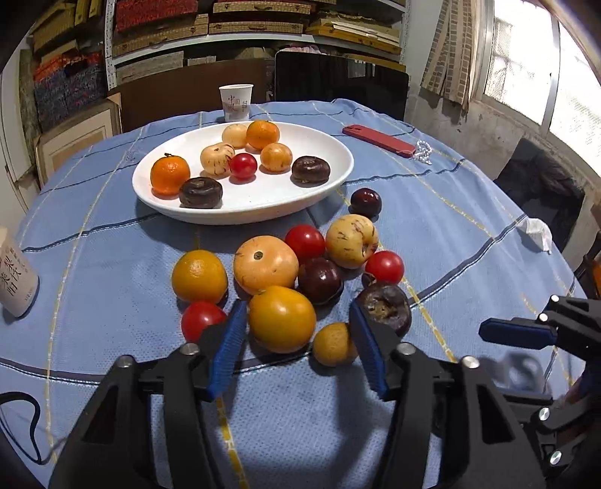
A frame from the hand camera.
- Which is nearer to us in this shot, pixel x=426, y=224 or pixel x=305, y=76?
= pixel x=426, y=224
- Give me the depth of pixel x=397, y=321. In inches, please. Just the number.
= 4.7
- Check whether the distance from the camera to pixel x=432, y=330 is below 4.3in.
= No.
